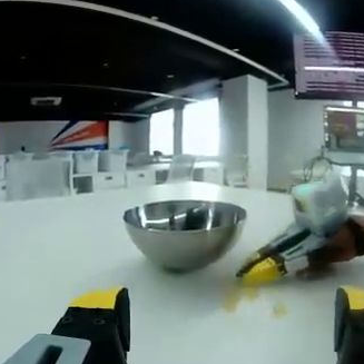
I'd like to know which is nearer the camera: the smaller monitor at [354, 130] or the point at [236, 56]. I'd say the smaller monitor at [354, 130].
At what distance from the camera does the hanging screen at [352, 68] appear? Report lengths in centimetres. I'd say 74.4 centimetres.
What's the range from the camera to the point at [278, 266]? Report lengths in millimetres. 286 millimetres or so.
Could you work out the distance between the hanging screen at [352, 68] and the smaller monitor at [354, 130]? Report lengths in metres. Approximately 0.293 metres.
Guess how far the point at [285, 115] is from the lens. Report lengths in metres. Depth: 4.558 metres.
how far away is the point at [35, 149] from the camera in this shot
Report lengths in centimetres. It's roughly 616.7 centimetres from the lens.
